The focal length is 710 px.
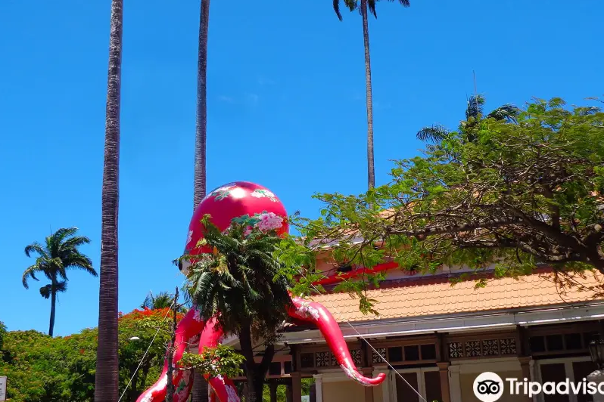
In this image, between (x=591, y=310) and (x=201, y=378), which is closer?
(x=591, y=310)

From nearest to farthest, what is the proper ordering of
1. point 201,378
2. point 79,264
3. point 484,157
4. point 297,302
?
point 484,157, point 297,302, point 201,378, point 79,264

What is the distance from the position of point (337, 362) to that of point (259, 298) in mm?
2508

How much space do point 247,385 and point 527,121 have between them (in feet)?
30.5

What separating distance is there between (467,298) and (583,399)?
127 inches

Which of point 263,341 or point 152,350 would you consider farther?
point 152,350

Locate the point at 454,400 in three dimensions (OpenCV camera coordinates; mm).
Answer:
(3619, 4751, 16777)

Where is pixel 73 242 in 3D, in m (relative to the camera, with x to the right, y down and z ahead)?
(-16.53, 2.98, 50.95)

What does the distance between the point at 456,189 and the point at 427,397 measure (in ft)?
27.1

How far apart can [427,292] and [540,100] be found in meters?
7.51

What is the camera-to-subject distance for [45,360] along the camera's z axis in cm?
3028

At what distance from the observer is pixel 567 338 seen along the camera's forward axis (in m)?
15.3

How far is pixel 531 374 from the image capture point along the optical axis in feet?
48.6

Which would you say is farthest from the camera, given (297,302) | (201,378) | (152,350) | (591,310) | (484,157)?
(152,350)

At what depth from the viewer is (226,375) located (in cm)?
1549

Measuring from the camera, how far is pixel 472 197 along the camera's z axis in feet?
36.5

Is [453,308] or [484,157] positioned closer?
[484,157]

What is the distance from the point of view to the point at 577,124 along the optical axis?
10048mm

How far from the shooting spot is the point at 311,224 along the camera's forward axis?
12278mm

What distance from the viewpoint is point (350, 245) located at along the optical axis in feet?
43.0

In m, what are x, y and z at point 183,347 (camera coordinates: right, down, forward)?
(-2.87, 3.57, 17.15)

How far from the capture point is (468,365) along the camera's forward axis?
56.5 ft

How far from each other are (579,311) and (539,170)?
14.4 ft
